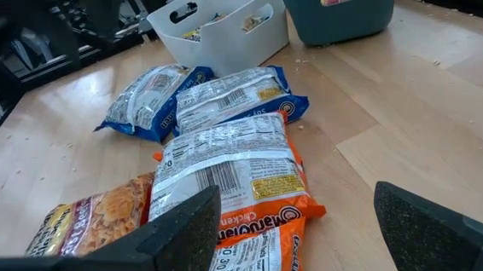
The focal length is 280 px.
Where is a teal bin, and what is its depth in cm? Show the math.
Position in the image: (354, 18)
Edges: (293, 22), (388, 22)
Size in pixels = 388 - 293 = 95 px
Physical size ≈ 12.5 cm
Depth = focal length × physical size / size in pixels = 280 × 12.5 / 95 = 36.8 cm
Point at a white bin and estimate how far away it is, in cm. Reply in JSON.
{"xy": [231, 50], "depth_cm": 35.5}
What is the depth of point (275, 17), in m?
0.375
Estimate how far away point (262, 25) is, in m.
0.367
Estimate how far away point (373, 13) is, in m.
0.345
